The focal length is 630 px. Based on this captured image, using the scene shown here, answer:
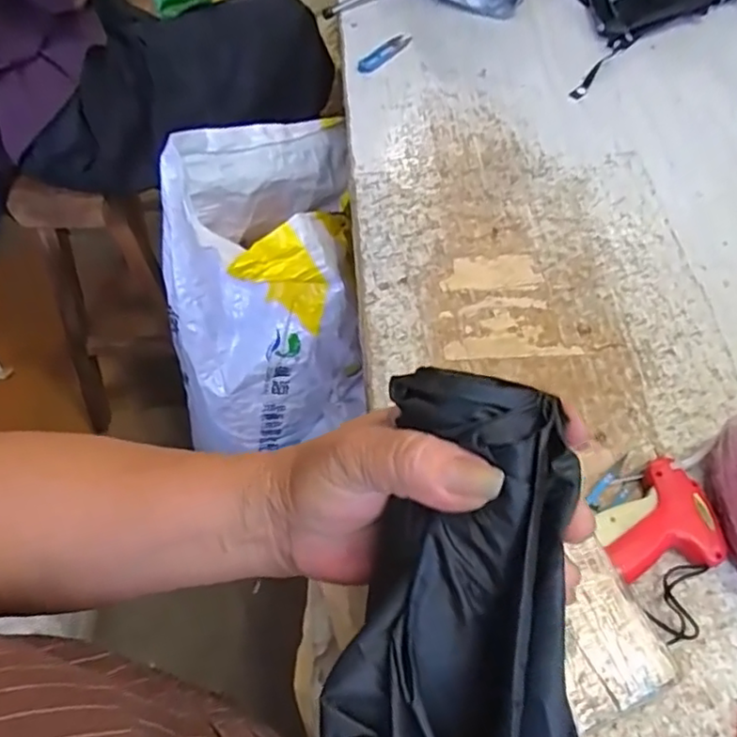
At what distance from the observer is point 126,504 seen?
27.8 centimetres

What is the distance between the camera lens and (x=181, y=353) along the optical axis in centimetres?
98.7

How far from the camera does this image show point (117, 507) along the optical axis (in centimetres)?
27.9

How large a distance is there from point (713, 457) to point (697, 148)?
1.670 ft

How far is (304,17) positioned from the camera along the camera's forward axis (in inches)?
48.56

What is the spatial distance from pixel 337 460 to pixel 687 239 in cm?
68.0

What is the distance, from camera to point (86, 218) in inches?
41.54

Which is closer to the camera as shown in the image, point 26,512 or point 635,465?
point 26,512

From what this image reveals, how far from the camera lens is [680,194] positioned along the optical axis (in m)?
0.81

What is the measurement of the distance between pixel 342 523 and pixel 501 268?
0.54 metres

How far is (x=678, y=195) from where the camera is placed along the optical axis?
81.2 centimetres

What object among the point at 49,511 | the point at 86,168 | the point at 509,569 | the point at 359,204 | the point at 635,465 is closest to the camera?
the point at 509,569

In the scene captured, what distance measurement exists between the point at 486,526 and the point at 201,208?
860 millimetres

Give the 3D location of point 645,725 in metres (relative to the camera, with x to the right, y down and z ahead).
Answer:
(0.205, 0.265, 0.426)

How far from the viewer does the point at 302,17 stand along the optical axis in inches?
48.03

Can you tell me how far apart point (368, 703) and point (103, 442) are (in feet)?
0.61

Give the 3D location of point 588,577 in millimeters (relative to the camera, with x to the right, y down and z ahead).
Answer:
(164, 157, 444)

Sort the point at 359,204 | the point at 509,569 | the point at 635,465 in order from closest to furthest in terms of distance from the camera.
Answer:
the point at 509,569 → the point at 635,465 → the point at 359,204

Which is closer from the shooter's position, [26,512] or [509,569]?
[509,569]

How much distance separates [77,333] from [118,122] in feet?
1.75

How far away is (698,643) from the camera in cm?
46.3

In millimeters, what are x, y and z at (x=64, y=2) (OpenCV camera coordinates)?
(-410, -485, 940)

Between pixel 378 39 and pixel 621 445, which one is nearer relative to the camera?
pixel 621 445
